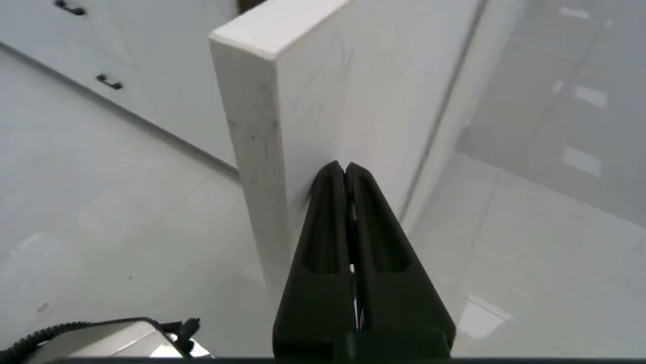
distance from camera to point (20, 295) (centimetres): 78
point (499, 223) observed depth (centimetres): 92
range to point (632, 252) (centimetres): 88
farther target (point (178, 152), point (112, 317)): point (178, 152)
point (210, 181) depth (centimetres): 99
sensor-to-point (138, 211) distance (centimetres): 93
